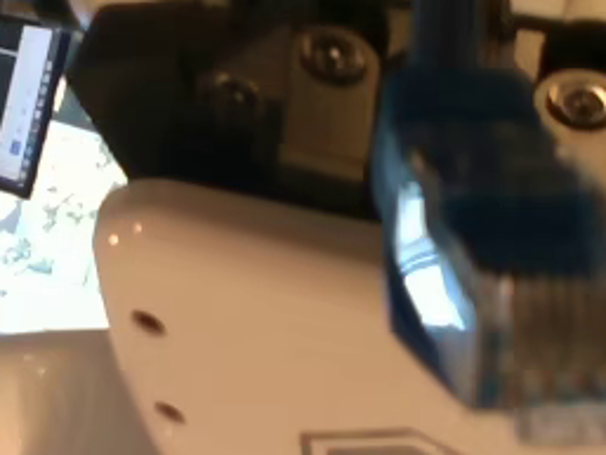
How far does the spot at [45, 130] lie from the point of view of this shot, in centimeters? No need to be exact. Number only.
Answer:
214
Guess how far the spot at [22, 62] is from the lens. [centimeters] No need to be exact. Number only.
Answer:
213
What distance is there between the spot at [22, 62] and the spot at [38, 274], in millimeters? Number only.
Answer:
714
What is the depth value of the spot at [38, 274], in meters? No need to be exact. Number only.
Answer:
2.75
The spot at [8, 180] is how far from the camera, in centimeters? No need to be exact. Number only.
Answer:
213
